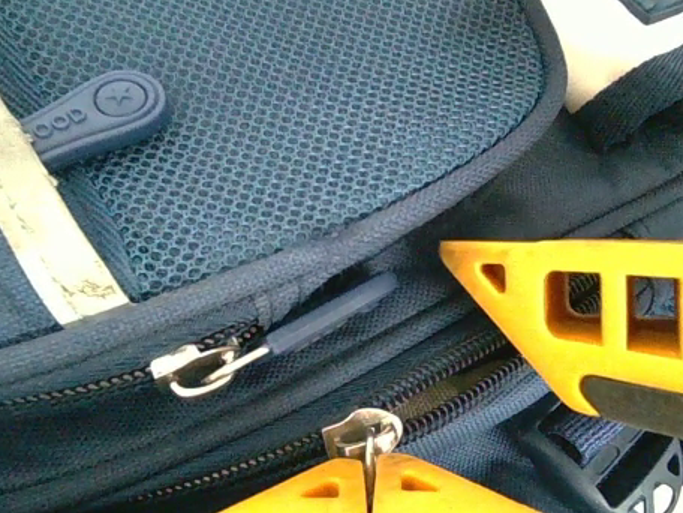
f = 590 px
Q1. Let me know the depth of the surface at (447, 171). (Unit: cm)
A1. It's roughly 10.0 cm from the lens.

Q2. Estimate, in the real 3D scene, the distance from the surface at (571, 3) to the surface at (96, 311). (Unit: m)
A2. I'd say 0.145 m.

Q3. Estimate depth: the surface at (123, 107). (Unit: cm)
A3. 9.3 cm from the camera.

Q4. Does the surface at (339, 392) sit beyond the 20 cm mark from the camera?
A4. nope

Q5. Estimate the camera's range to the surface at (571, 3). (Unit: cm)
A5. The surface at (571, 3) sits about 15.7 cm away.

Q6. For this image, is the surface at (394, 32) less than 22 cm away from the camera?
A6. yep

